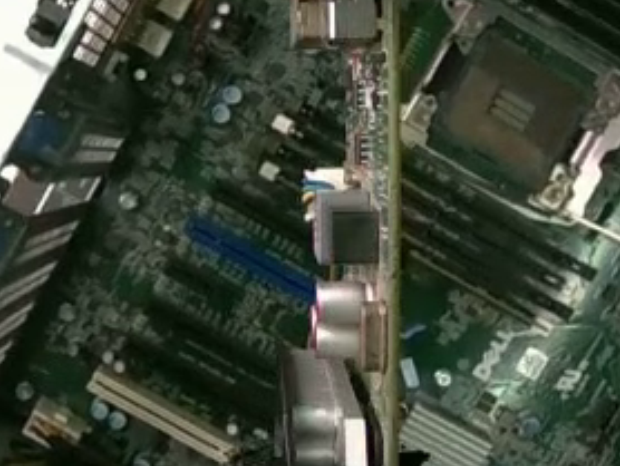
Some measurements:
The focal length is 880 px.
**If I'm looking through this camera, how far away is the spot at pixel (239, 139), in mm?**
395 millimeters

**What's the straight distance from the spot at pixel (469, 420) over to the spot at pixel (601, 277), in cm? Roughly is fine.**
9 centimeters

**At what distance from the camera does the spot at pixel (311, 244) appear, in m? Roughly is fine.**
0.40 meters

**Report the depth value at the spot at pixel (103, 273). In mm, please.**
399 millimeters

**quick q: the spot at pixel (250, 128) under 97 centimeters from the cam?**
yes

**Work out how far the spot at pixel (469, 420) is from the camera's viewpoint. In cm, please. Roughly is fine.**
41 centimeters

